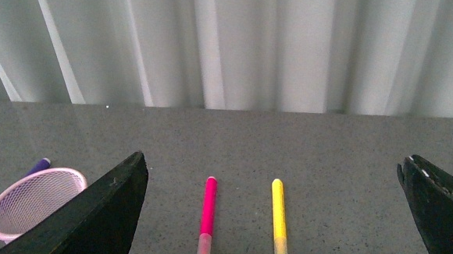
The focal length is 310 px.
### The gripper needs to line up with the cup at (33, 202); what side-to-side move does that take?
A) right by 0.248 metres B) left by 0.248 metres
B) left by 0.248 metres

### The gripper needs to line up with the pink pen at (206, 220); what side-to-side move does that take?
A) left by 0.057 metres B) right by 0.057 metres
A) left by 0.057 metres

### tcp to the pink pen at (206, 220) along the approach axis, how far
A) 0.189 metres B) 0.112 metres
A) 0.189 metres

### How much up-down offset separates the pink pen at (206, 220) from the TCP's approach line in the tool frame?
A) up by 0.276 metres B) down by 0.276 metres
B) down by 0.276 metres

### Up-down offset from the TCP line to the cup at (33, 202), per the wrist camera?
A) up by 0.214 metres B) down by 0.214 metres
B) down by 0.214 metres

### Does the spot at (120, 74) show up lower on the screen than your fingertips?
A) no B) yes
A) no

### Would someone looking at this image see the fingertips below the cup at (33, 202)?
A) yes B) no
B) no

